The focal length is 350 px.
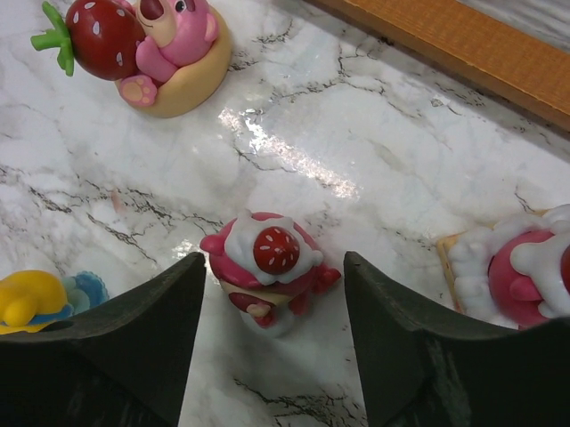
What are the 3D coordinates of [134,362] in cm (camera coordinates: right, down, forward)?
(-3.6, 3.5, 8.2)

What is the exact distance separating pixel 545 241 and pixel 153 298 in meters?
0.107

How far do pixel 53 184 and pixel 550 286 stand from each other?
22.1cm

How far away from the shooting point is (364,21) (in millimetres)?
144

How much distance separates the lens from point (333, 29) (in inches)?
6.54

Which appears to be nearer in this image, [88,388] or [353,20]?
[88,388]

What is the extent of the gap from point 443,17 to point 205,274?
0.462 feet

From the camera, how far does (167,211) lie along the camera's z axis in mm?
173

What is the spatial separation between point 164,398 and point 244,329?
6.0cm

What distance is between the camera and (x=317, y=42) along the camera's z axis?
16.7 cm

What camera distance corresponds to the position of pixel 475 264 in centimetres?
11.5

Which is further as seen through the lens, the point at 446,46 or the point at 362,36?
the point at 362,36

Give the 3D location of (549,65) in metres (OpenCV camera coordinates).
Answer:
(0.093, -0.053, 0.123)

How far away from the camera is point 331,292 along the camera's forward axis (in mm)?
154

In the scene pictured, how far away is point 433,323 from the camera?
2.95 inches

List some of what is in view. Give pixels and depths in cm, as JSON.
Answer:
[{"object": "marble tabletop", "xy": [374, 133], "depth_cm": 15.7}, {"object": "yellow toy", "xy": [27, 302], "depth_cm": 13.0}, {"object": "pink toy", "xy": [267, 267], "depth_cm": 9.6}, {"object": "bear toy", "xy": [169, 53], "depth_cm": 14.7}, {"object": "red-and-white toy", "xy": [525, 267], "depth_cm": 9.2}]

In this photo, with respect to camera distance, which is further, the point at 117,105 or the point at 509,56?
the point at 117,105

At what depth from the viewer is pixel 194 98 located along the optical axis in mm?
166
